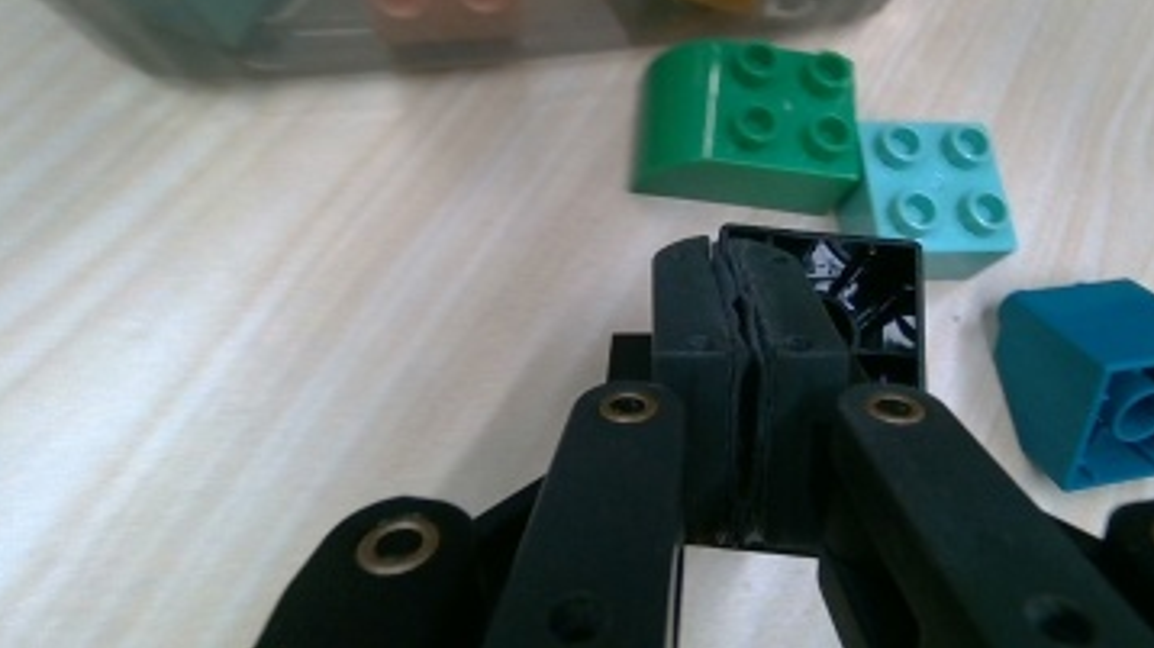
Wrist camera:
Compared with the darker teal brick at [1113, 375], the black brick at [868, 278] sits to the left in the photo.
Left/right direction to push the light teal brick at [926, 198] to the darker teal brick at [1113, 375]: right.
The way the black brick at [868, 278] must go, vertically in the frame, to land at the green brick at [752, 120] is up.
To reach the light teal brick at [926, 198], the green brick at [752, 120] would have to move horizontally in the image, toward the right.
Looking at the image, the darker teal brick at [1113, 375] is positioned relative to the light teal brick at [926, 198] in this vertical direction: down.
